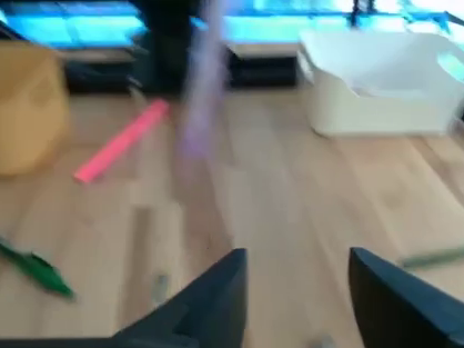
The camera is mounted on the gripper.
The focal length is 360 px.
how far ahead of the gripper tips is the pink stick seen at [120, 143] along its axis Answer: 0.288 m
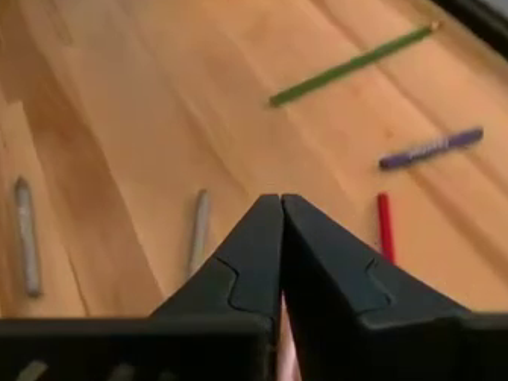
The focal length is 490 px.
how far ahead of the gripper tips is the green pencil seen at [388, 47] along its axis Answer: 0.307 m
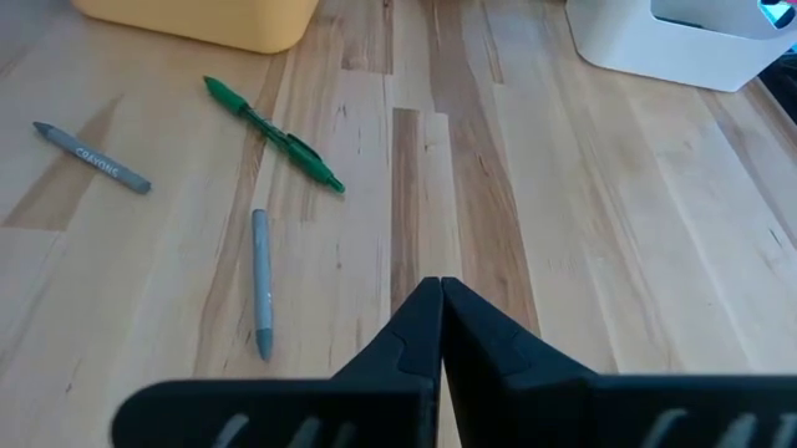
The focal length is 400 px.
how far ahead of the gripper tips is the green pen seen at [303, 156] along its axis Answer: 0.169 m
